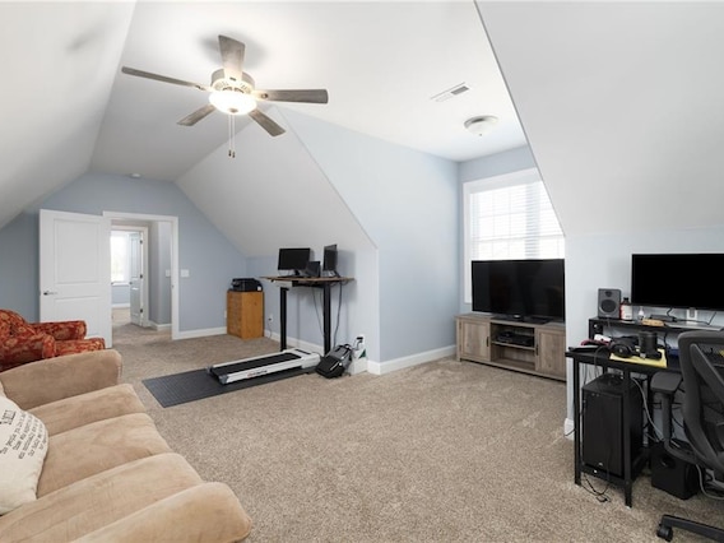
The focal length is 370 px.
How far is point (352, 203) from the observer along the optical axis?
402 centimetres

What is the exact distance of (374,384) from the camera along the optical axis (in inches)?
155

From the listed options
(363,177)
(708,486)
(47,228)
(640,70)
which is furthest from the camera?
(47,228)

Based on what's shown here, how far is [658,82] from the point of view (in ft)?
6.03

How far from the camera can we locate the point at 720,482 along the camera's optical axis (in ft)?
7.06

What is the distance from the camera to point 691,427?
1.54 metres

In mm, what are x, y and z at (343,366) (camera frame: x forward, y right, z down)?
(4139, -213, 1066)

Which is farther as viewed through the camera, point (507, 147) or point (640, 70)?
point (507, 147)

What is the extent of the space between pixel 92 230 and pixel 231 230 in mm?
2019

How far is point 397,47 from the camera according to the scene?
2387 mm

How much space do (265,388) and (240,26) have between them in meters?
3.10

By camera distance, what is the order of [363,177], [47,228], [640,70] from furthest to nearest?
[47,228]
[363,177]
[640,70]

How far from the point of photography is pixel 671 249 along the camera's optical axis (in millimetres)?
2472

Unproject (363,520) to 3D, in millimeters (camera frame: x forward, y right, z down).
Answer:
(1843, 7, 1242)

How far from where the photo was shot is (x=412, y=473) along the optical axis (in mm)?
2254

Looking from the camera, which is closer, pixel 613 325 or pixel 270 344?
pixel 613 325

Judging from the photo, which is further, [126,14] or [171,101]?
[171,101]

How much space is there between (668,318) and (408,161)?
297 cm

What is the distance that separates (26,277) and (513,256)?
667cm

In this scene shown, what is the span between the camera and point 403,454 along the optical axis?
2.48 meters

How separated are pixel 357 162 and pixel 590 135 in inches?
90.1

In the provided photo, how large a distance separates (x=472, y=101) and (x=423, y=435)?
108 inches

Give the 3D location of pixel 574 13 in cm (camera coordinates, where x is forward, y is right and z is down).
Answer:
(169, 94, -115)
